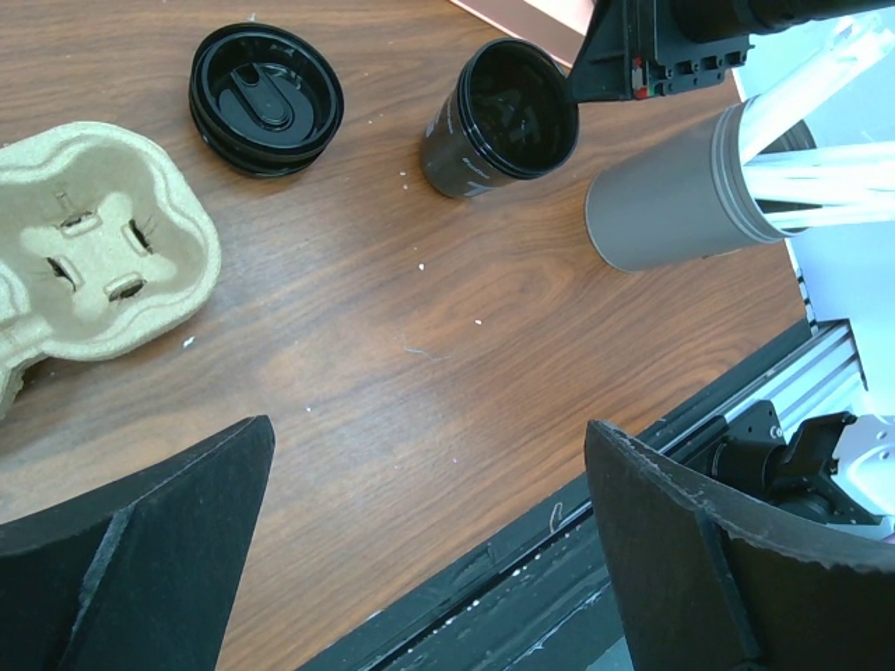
To crop the lid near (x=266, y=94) out of this picture while leaving the cup in, which edge, right or left, should the crop come from?
(A) right (B) left
-> (B) left
With only rightward moves allowed in the camera's view, which of the cup or the lid should be moved to close the gap between them?
(A) the lid (B) the cup
-> (A) the lid
